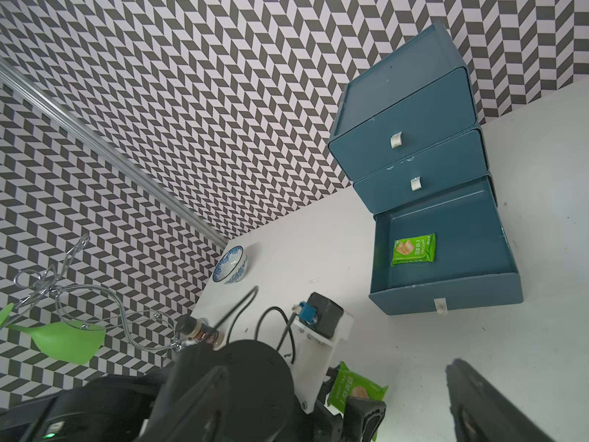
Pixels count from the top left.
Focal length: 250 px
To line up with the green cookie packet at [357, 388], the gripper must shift right.
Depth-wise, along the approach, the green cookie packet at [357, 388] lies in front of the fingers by 119 millimeters.
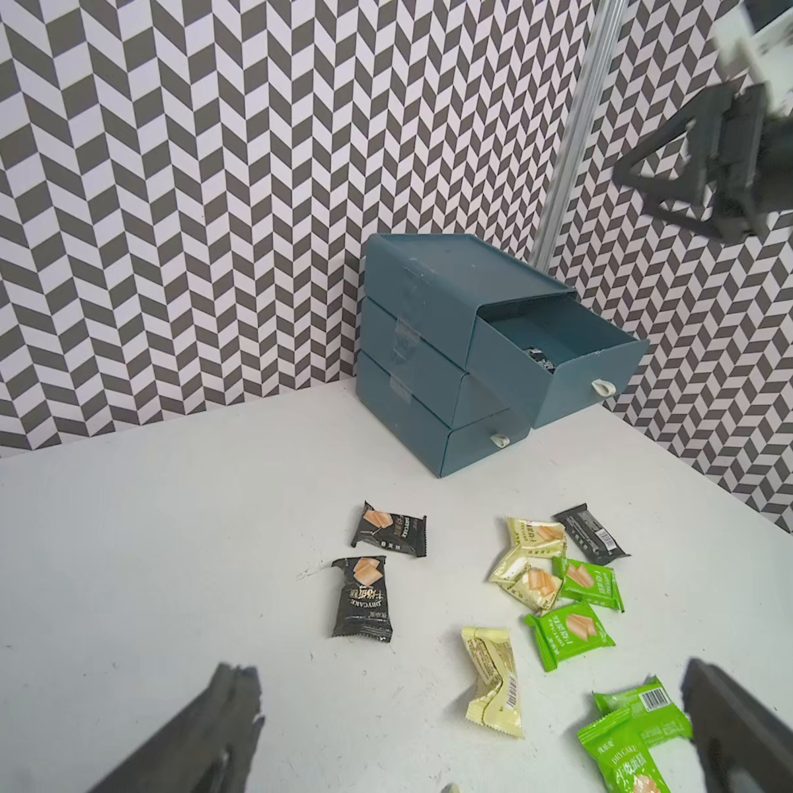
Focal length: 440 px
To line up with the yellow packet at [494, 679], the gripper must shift right.
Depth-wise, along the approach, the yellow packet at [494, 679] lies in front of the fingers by 182 millimeters.
